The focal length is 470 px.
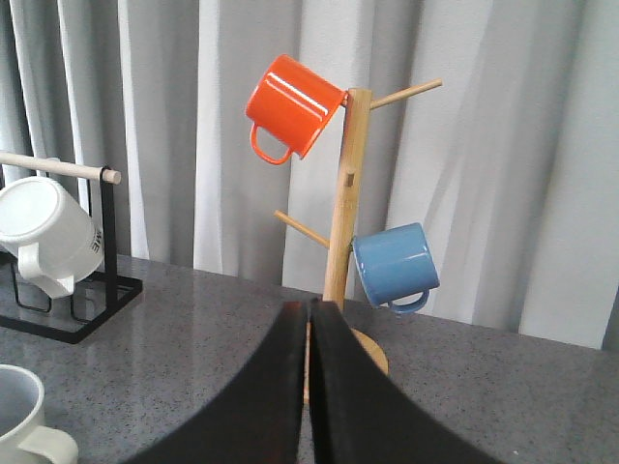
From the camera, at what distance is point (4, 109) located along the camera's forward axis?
2.298 ft

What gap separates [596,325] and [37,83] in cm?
80.7

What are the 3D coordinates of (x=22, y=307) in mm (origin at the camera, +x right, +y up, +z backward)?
(-325, -96, -535)

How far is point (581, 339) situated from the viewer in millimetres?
574

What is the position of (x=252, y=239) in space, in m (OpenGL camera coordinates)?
(-0.086, -0.025, -0.675)

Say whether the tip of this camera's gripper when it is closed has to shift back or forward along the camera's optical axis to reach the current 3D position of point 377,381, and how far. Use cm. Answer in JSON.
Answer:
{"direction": "back", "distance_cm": 4.1}

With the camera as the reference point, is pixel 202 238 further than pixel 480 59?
Yes

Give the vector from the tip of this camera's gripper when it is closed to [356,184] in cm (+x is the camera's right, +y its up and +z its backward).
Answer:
(3.9, 6.6, -31.5)

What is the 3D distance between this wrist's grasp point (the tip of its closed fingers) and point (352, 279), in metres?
0.52

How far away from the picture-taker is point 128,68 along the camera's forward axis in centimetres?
63.3

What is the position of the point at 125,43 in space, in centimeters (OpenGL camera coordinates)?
(-24.5, 23.4, -62.3)

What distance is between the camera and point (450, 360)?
52.9 cm

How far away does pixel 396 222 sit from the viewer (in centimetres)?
58.9

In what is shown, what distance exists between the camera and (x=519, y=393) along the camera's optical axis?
48.7cm

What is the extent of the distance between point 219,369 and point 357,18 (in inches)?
15.85

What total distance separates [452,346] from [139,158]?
1.571 feet

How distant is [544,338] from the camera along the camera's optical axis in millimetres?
585

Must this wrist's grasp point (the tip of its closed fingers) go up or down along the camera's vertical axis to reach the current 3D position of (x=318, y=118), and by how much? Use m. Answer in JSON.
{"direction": "up", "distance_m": 0.120}

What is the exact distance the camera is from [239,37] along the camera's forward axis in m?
0.58

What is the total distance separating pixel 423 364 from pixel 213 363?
0.23 meters

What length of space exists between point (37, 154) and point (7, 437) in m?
0.56

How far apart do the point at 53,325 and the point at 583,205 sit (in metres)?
0.59

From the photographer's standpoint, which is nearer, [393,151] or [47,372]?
[47,372]

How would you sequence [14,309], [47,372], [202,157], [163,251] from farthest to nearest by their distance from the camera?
1. [163,251]
2. [202,157]
3. [14,309]
4. [47,372]

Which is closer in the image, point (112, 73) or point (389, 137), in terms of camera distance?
point (389, 137)

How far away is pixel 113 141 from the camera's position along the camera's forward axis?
703mm

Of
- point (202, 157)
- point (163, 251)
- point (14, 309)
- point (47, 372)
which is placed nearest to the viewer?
point (47, 372)
